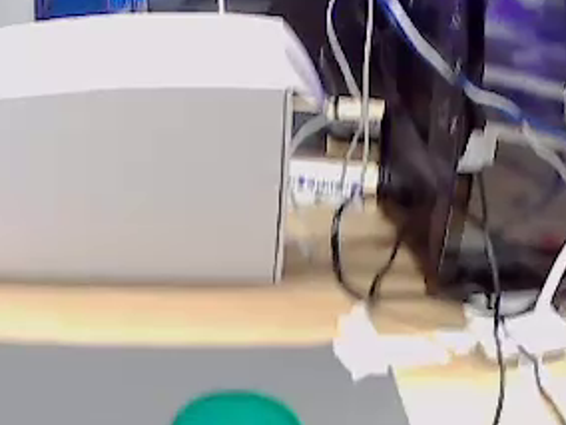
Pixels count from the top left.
Question: Taking depth into account, what's the distance between the point at (158, 304) and the point at (373, 232), in m? Number only.
Answer: 0.26

Question: how about the point at (465, 326), is it farther than 0.88 m from the camera
Reply YES or NO.
Answer: NO

Question: Does the point at (373, 232) appear closer to the camera than the point at (238, 72) in this picture? Reply YES or NO.
Answer: NO

Question: quick q: the point at (90, 388) farther from cam than the point at (299, 330)? Reply YES or NO.
Answer: NO

Question: What is the distance between the camera and the point at (158, 304), in m? Number only.
Answer: 0.48

Question: The point at (403, 364) — depth, in m? Number only.
Answer: 0.43

